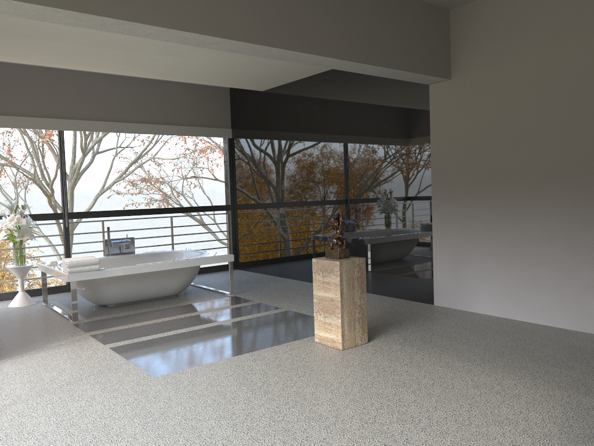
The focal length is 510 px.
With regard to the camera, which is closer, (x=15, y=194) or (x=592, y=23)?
(x=592, y=23)

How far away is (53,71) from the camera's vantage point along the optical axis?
6805 mm

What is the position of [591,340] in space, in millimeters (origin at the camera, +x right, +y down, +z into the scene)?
(2316, 963, 4039)

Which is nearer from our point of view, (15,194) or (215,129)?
(215,129)

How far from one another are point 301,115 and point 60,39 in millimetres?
3152

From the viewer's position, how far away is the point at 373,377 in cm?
341

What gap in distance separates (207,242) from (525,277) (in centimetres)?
676

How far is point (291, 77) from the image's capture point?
689 centimetres

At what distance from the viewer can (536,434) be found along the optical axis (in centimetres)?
255

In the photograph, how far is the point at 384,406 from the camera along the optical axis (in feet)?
9.66

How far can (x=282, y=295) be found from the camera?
6.24 meters

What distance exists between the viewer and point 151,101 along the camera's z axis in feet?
25.1

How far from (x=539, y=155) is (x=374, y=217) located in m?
2.06

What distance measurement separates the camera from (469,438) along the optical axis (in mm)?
2530

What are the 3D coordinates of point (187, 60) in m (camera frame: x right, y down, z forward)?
(-1.25, -1.79, 5.86)

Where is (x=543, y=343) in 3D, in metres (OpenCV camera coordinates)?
(1.92, 0.98, 4.01)

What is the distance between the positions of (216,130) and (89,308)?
11.8ft

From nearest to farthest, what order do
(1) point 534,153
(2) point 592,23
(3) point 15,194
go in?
(2) point 592,23
(1) point 534,153
(3) point 15,194

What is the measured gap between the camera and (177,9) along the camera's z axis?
3327 mm

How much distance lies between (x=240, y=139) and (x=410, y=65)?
404cm

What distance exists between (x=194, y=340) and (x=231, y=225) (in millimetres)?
4201

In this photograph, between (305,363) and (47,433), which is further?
(305,363)

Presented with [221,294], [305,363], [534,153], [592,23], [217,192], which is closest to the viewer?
[305,363]
